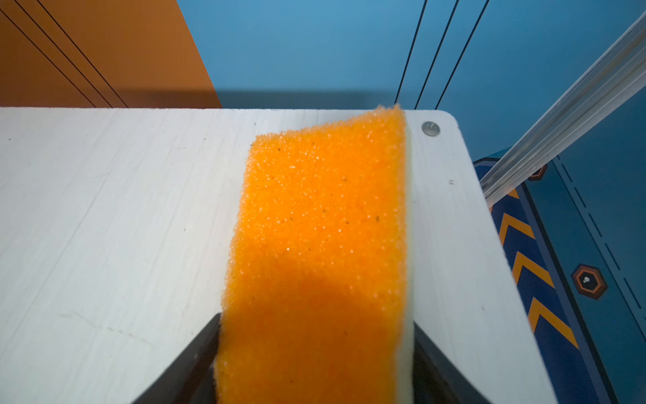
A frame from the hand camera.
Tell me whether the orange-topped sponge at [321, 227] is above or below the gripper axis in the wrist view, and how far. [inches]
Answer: I'd say 1.7 inches up.
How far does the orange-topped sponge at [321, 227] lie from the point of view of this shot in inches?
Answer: Approximately 3.2 inches.
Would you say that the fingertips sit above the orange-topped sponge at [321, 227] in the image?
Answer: No.
